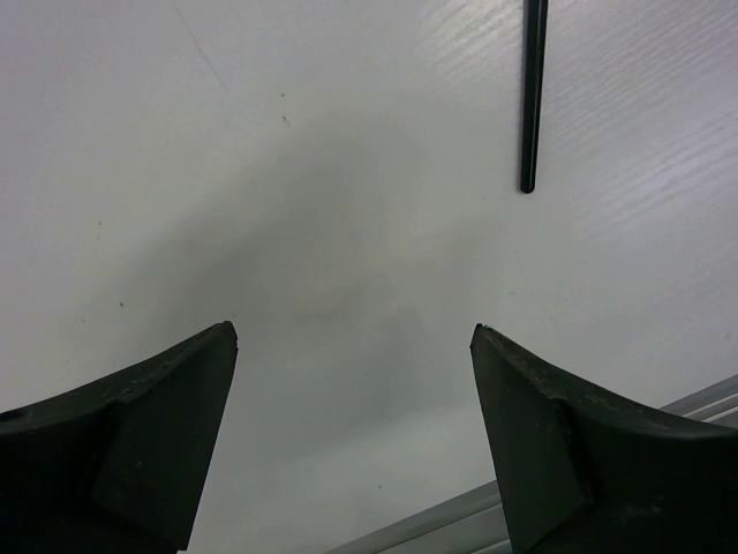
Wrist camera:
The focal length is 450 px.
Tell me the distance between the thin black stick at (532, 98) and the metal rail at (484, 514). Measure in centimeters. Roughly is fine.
21
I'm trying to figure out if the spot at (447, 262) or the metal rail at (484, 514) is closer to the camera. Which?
spot at (447, 262)
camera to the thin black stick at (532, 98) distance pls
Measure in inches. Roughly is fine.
7
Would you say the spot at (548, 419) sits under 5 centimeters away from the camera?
No.
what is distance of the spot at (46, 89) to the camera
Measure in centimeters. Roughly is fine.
18
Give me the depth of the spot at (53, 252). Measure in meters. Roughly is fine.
0.21
